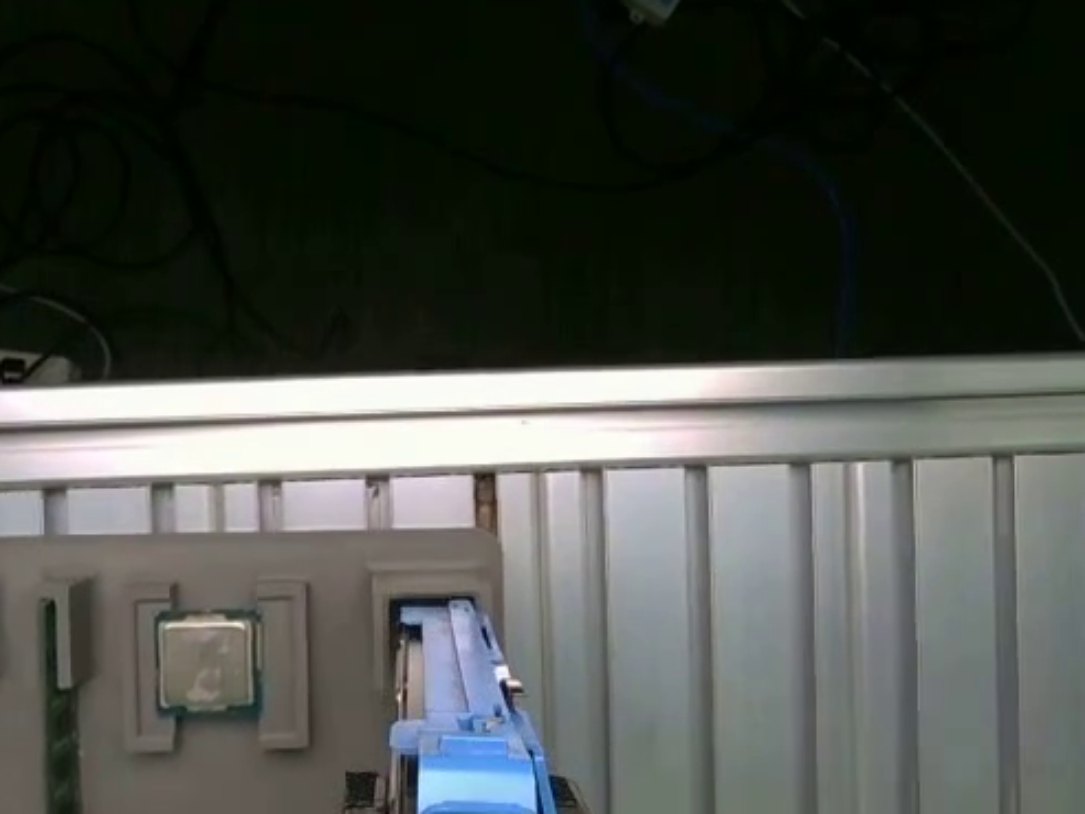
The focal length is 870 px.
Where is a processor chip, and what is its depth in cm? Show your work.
Location: (203, 650)
Opposite edges: (206, 612), (206, 711)
Size in the image = 711 − 612 = 99 px
Real size ≈ 3.5 cm
Depth = focal length × real size ÷ size in the image = 870 × 3.5 ÷ 99 = 30.8 cm
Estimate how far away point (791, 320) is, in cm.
118.6
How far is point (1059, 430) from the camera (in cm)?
33.2
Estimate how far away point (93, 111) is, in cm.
115.3
